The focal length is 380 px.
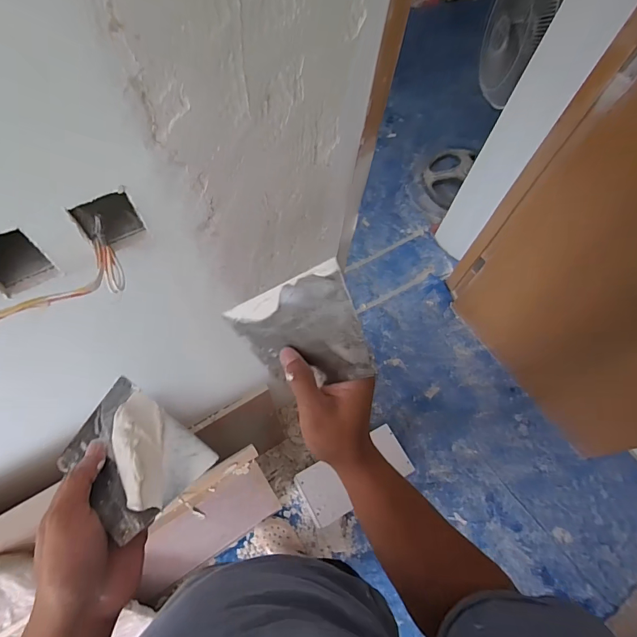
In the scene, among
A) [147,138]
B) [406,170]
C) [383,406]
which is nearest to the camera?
[147,138]

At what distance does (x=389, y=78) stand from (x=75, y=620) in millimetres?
605

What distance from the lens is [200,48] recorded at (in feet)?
1.031

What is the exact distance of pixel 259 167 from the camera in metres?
0.453

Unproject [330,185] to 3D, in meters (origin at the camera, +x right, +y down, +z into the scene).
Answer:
(0.018, -0.192, 0.562)

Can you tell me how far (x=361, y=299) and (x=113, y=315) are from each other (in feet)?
3.813

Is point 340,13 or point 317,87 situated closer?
point 340,13

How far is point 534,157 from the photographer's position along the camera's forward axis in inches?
46.75

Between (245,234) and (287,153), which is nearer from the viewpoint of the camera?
(287,153)

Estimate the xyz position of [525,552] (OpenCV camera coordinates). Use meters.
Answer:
(0.761, 0.861, 1.400)

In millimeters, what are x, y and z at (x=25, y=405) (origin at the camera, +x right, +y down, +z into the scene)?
(-556, 166, 697)

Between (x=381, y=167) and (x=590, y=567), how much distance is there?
6.453 ft

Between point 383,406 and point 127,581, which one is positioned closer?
point 127,581

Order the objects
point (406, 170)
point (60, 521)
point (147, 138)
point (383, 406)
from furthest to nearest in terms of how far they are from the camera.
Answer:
1. point (406, 170)
2. point (383, 406)
3. point (147, 138)
4. point (60, 521)

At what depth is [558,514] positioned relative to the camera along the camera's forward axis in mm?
1470

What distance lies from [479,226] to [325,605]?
4.708ft

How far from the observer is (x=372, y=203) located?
2024 mm

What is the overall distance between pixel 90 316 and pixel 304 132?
59.6 centimetres

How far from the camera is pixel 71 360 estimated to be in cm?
75.8

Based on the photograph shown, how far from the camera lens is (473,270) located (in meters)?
1.600

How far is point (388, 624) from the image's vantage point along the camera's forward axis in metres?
0.547

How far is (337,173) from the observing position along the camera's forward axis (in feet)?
1.801

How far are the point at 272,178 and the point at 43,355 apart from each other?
58.1 cm
